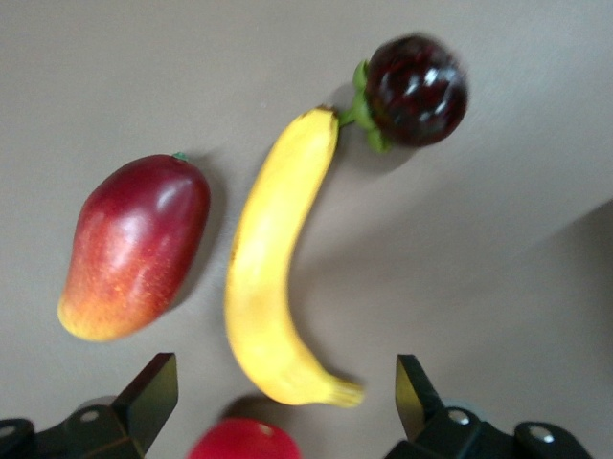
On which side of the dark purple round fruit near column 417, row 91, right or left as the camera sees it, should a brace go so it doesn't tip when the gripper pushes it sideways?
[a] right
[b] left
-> [a]
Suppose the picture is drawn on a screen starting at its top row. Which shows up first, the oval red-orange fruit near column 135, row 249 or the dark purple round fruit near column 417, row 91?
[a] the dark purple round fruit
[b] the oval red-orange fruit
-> [a]
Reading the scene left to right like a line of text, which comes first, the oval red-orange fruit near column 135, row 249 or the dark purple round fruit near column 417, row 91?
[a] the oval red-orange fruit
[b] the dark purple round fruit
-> [a]
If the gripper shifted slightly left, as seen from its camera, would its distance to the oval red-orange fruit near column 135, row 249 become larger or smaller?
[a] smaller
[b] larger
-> [a]
